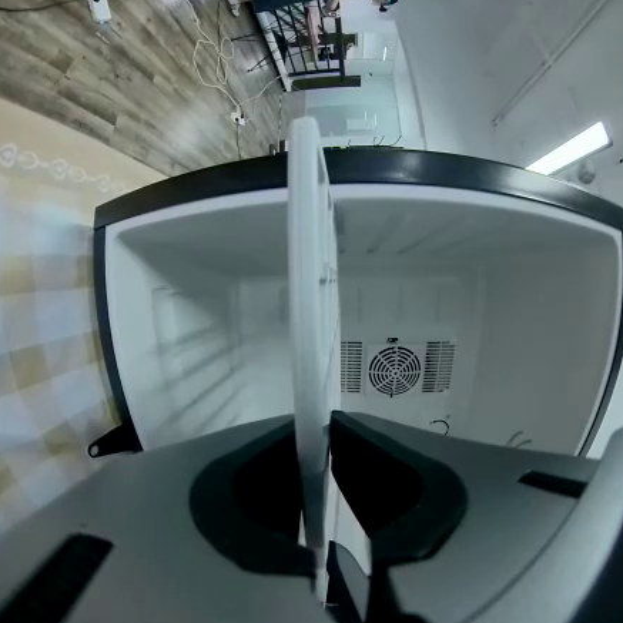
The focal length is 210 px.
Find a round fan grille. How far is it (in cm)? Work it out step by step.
Pixel: (394, 369)
Opposite edges: (377, 388), (412, 352)
Apparent size = √((412 − 377)² + (388 − 352)²) = 50 px
Real size ≈ 6.7 cm
Depth = focal length × real size ÷ apparent size = 210 × 6.7 ÷ 50 = 28.1 cm
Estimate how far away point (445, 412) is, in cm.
27.0
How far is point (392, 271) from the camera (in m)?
0.253
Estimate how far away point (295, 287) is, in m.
0.076
